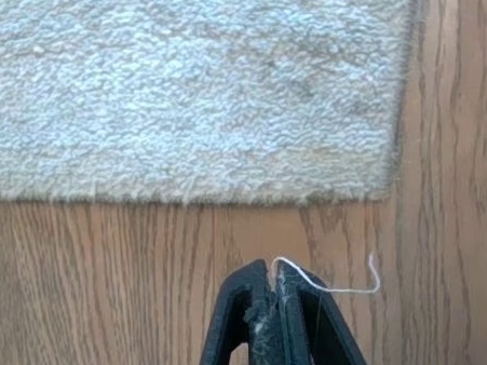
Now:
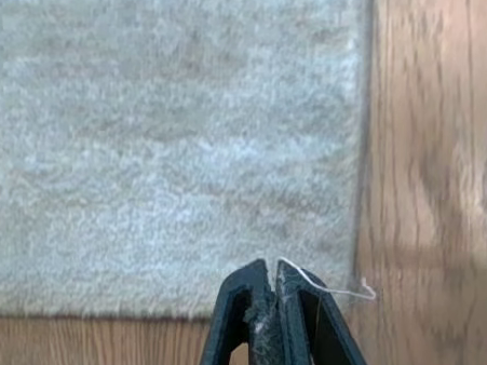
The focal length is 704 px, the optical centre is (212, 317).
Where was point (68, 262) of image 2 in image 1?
[25, 133]
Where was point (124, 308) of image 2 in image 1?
[101, 192]
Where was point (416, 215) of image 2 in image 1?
[483, 58]
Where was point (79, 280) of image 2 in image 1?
[41, 156]
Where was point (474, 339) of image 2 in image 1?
out of view
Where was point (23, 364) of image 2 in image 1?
out of view
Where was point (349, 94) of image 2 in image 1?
out of view
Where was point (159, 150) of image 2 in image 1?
out of view
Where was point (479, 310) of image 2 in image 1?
out of view
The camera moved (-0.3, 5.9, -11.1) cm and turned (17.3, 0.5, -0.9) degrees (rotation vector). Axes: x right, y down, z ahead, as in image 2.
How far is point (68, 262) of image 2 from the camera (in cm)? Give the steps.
Match in image 1: (25, 133)
Lens distortion: small
With the camera's turn undone = (25, 133) rotated by (-17.3, -0.5, 0.9) degrees = (26, 347)
Parallax in y = 347 − 262 = 85 px
Pixels from centre = 347 − 317 = 30 px
Depth = (focal length × move down − pixels from centre × move ahead) / parallax = (704 × 5.9 − 30 × (-11.1)) / 85 = (4153.6 − (-333)) / 85 = 4486.6 / 85 = 52.8 cm
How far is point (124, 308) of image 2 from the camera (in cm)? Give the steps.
Match in image 1: (101, 192)
Lens distortion: small
With the camera's turn undone = (101, 192) rotated by (-17.3, -0.5, 0.9) degrees = (96, 405)
Parallax in y = 405 − 308 = 97 px
Pixels from centre = 405 − 317 = 88 px
Depth = (focal length × move down − pixels from centre × move ahead) / parallax = (704 × 5.9 − 88 × (-11.1)) / 97 = (4153.6 − (-976.8)) / 97 = 5130.4 / 97 = 52.9 cm
